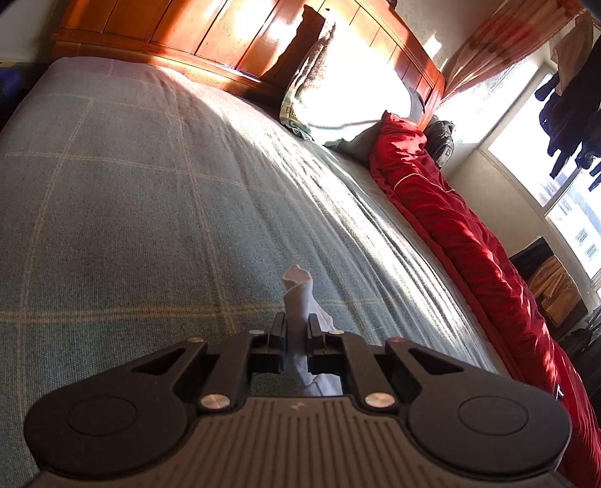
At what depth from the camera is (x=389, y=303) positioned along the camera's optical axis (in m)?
0.347

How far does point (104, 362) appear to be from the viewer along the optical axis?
116 mm

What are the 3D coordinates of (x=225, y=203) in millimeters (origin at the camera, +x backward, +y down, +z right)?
(-278, -51, -73)

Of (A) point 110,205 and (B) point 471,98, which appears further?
(B) point 471,98

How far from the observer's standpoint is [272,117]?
0.665 metres

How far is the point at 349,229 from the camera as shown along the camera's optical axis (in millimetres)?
431

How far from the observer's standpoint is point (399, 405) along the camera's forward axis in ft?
0.199

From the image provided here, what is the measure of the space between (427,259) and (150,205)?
0.579 m

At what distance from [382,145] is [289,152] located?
0.444 meters

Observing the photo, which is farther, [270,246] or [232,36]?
[232,36]

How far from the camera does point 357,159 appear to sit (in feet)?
2.942

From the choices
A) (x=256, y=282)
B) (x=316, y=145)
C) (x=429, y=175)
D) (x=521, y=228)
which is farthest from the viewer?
(x=521, y=228)

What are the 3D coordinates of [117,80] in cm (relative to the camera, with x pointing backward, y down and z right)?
(-33.0, -28.9, -30.1)

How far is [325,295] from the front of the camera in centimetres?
27.3

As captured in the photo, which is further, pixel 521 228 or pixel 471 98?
pixel 521 228

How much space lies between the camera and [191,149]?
0.311 m

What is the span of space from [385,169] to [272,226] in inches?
25.36

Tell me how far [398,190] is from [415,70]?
2.072 ft

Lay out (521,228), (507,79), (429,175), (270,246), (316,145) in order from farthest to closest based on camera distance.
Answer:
(521,228), (507,79), (429,175), (316,145), (270,246)

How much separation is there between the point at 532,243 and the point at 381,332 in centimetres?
166.9

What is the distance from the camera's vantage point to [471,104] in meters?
1.444

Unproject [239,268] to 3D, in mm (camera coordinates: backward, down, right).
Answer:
(-228, 13, -47)

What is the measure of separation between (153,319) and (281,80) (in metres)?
0.773
